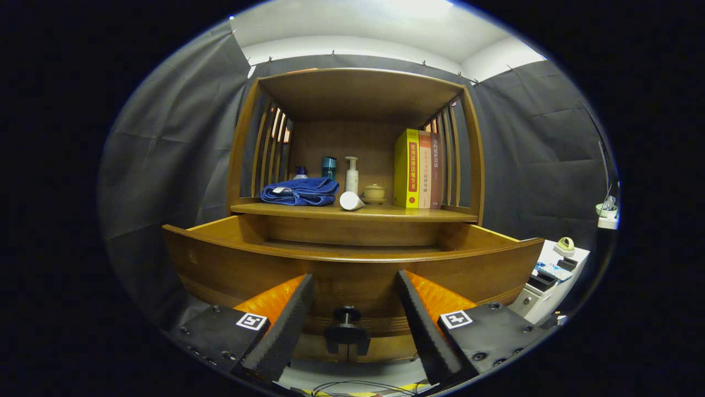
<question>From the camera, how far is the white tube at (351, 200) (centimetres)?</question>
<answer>37.6</answer>
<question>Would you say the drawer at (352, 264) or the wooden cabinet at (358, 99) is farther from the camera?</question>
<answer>wooden cabinet</answer>
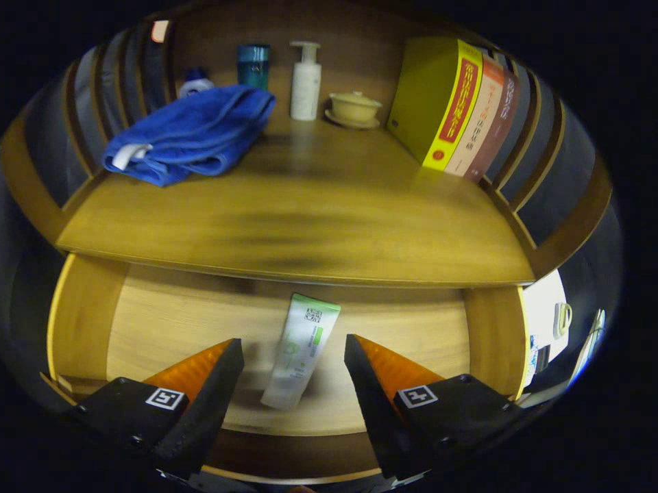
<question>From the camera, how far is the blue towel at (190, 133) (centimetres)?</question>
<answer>16.0</answer>
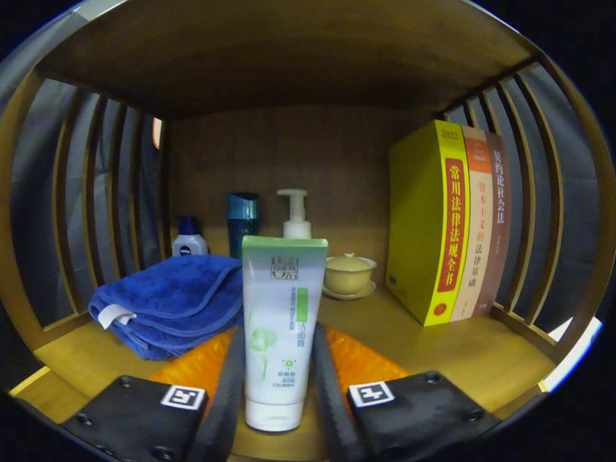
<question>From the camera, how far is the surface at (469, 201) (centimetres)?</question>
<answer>21.3</answer>
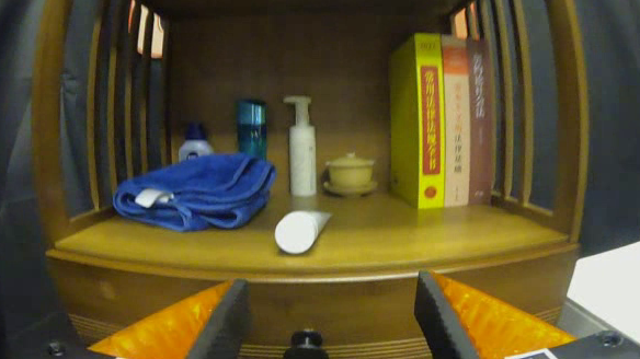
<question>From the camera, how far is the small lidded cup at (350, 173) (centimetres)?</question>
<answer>59.2</answer>
